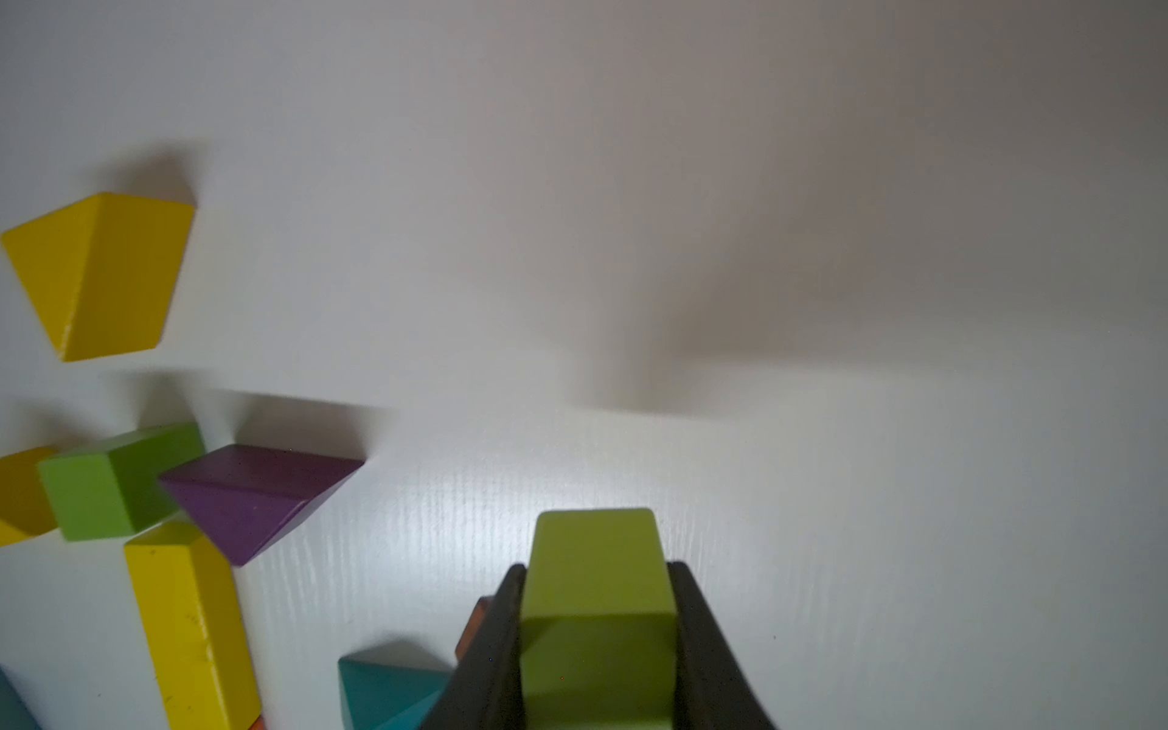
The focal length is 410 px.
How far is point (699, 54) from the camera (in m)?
0.14
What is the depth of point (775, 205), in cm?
14.2
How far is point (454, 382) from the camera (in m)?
0.16
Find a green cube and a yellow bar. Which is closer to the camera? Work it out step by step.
Green cube: at (598, 612), depth ≈ 7.3 cm
Yellow bar: at (180, 573), depth ≈ 16.5 cm
Depths: 7.3 < 16.5
Answer: green cube
